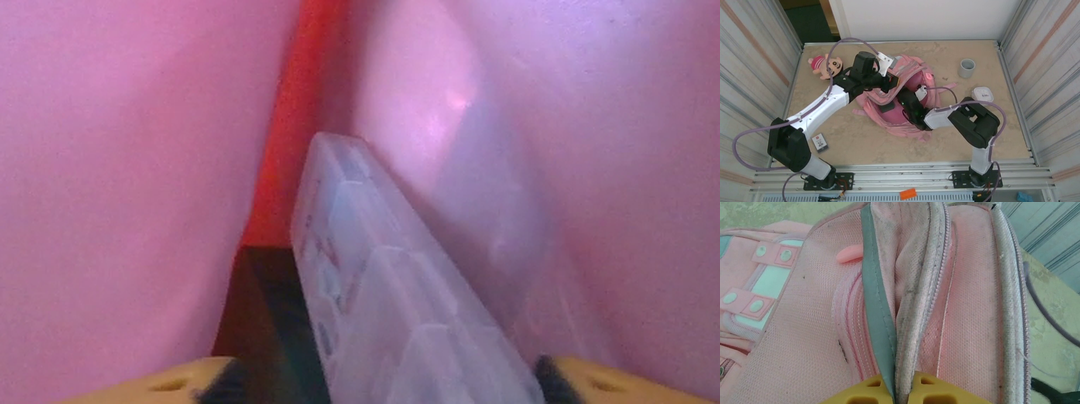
range to the box @ <411, 356> from gripper tips: 7 mm
